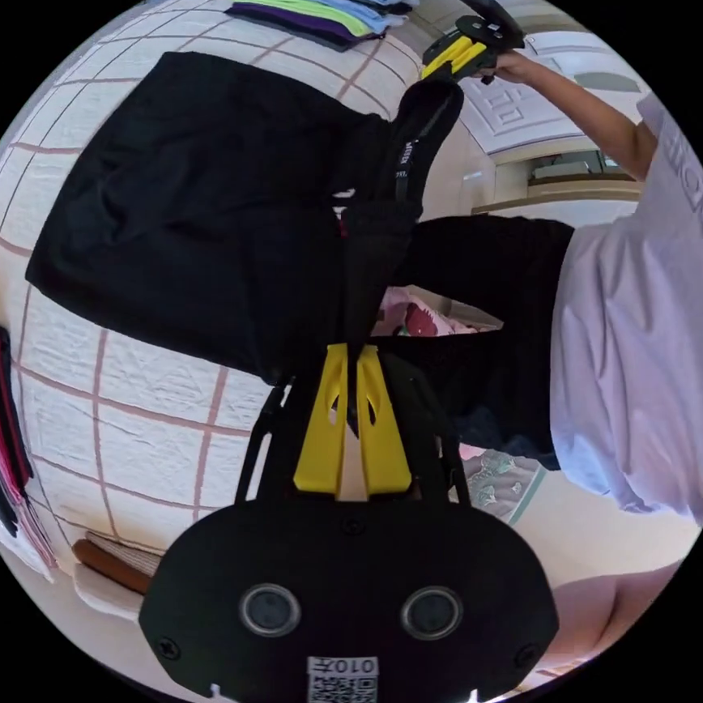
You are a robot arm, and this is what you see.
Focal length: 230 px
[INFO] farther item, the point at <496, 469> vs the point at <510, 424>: The point at <496, 469>
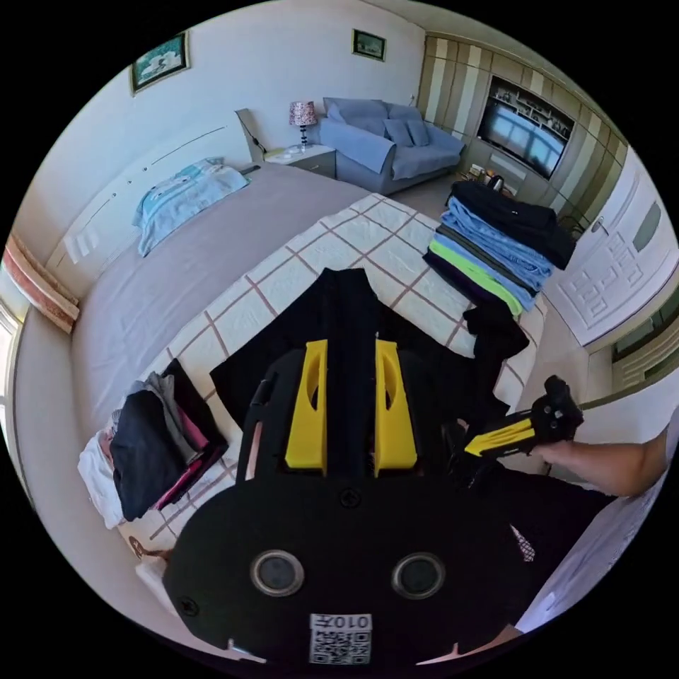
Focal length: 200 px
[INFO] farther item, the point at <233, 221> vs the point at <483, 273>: The point at <233, 221>
